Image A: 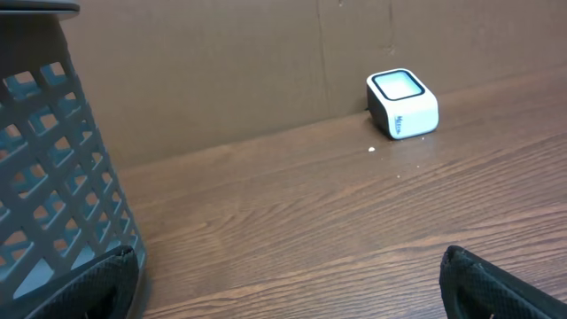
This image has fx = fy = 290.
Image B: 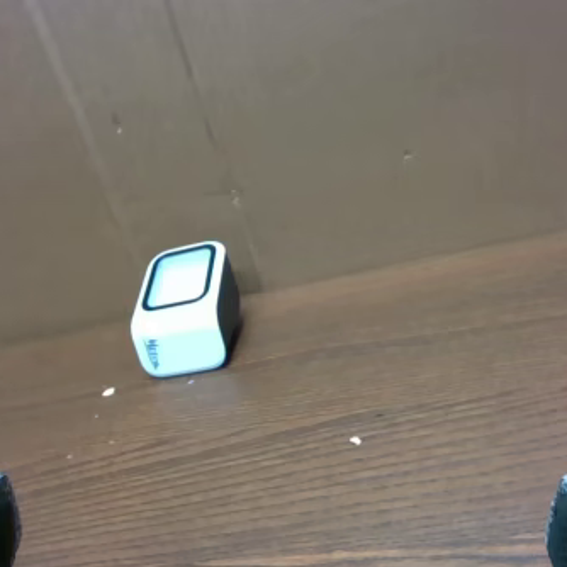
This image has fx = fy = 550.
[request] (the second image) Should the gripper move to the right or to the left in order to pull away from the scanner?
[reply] right
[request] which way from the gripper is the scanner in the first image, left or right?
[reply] right
